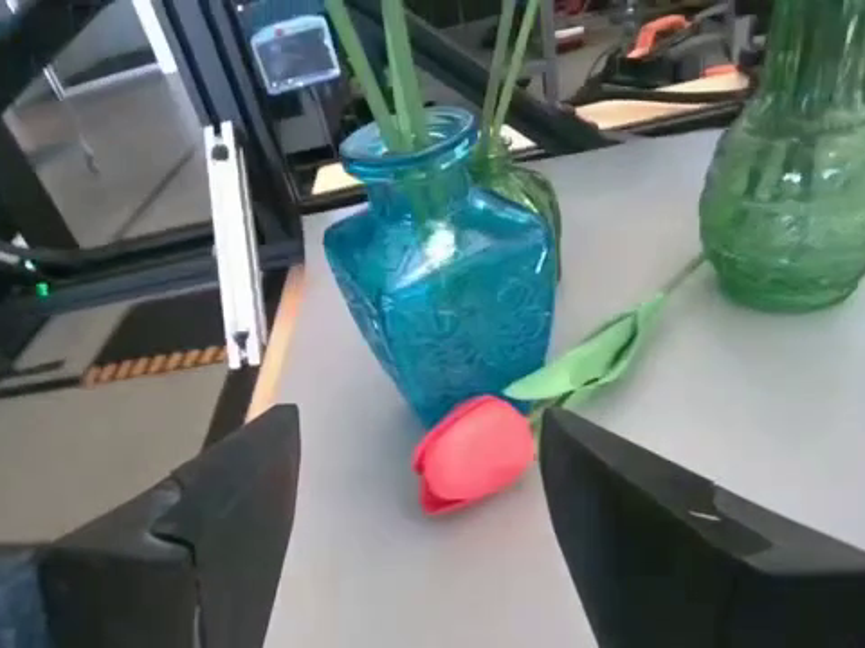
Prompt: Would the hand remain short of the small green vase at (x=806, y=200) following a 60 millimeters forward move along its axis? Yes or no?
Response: Yes

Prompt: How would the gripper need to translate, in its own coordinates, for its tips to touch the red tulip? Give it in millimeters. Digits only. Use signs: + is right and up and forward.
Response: [25, -58, 78]

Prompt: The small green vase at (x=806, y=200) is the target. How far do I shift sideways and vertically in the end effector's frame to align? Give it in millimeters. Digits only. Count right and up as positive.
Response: [160, 23]

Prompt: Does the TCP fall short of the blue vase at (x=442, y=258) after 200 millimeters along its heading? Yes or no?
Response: No

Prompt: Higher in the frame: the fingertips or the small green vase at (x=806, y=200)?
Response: The small green vase at (x=806, y=200)

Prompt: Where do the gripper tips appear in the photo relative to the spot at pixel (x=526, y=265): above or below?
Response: Below

